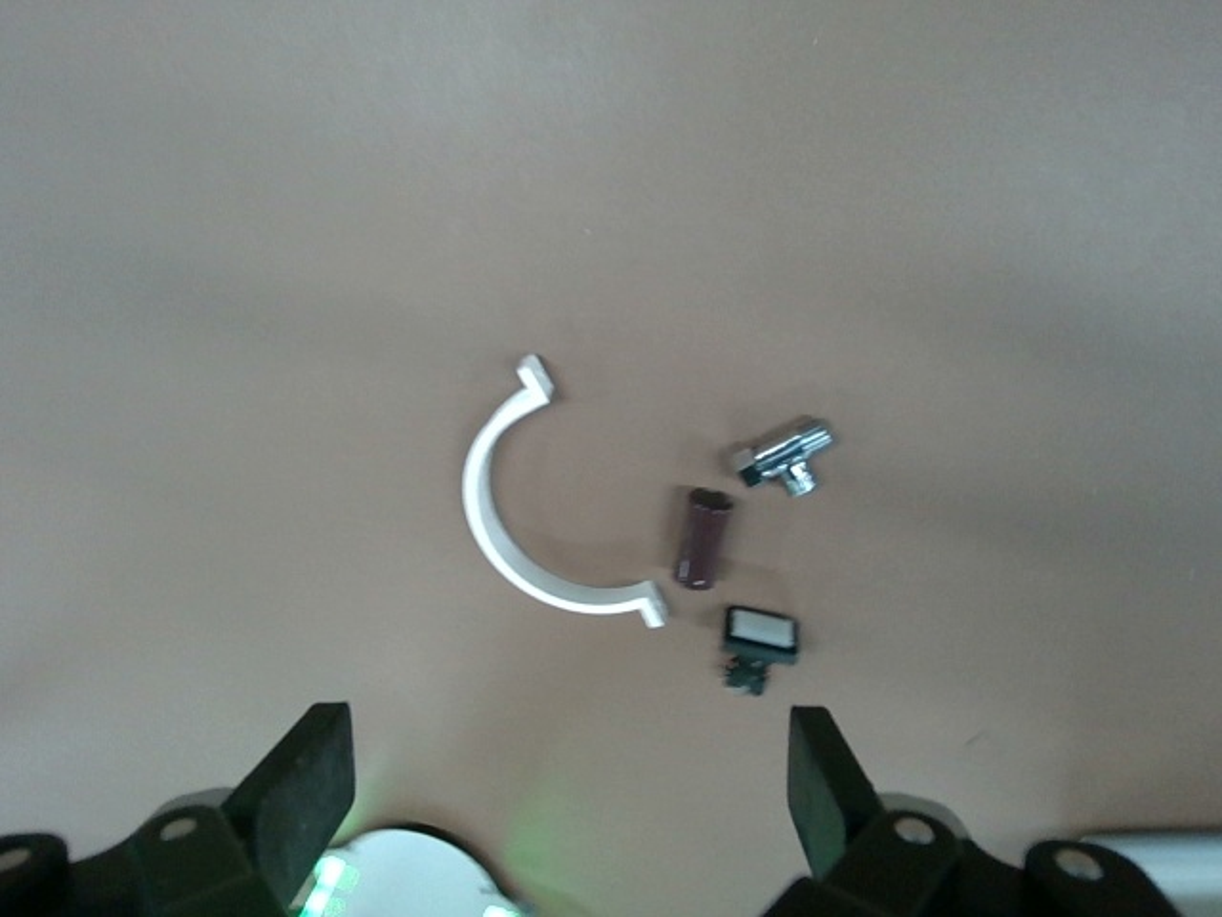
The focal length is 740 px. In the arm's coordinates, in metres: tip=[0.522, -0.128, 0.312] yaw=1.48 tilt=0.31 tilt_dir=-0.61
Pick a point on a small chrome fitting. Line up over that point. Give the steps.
Small chrome fitting: pixel (787, 459)
Where the gripper would land: (679, 388)
Gap right in the picture ≈ 0.067 m
Gap up in the picture ≈ -0.039 m
Picture right, in the arm's axes = (cos(yaw), sin(yaw)) = (cos(1.48), sin(1.48)) = (0.091, 0.996)
Picture up, in the arm's axes = (-sin(yaw), cos(yaw)) = (-0.996, 0.091)
Move = gap right · picture right + gap up · picture up = 0.067 · (0.091, 0.996) + (-0.039) · (-0.996, 0.091) = (0.045, 0.063) m
Target = tip + move = (0.522, -0.128) + (0.045, 0.063) = (0.567, -0.065) m
Length of the move = √(0.045² + 0.063²) = 0.077 m
Lined up before moving (within 0.02 m)? 0.077 ≥ 0.02, so no
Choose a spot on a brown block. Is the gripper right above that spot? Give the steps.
Brown block: pixel (703, 537)
Where the gripper would land: (679, 388)
Gap right in the picture ≈ 0.018 m
Gap up in the picture ≈ -0.094 m
Picture right, in the arm's axes = (cos(yaw), sin(yaw)) = (cos(1.48), sin(1.48)) = (0.091, 0.996)
Picture up, in the arm's axes = (-sin(yaw), cos(yaw)) = (-0.996, 0.091)
Move = gap right · picture right + gap up · picture up = 0.018 · (0.091, 0.996) + (-0.094) · (-0.996, 0.091) = (0.095, 0.009) m
Target = tip + move = (0.522, -0.128) + (0.095, 0.009) = (0.617, -0.119) m
Length of the move = √(0.095² + 0.009²) = 0.095 m
Lined up (within 0.02 m)? 0.095 ≥ 0.02, so no
